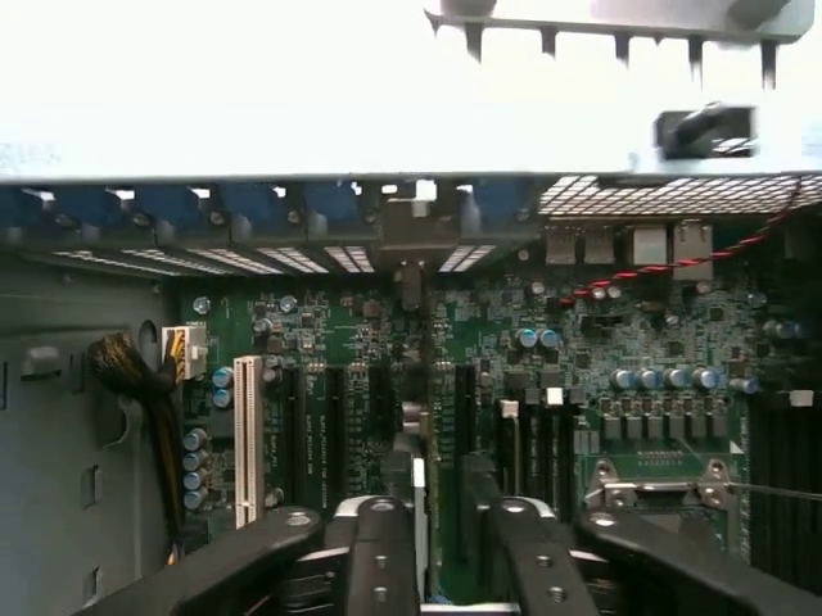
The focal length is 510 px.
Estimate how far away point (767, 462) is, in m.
0.24
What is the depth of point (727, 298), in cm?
24.7
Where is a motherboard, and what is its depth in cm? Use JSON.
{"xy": [604, 397], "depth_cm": 24.5}
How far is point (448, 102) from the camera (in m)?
0.09
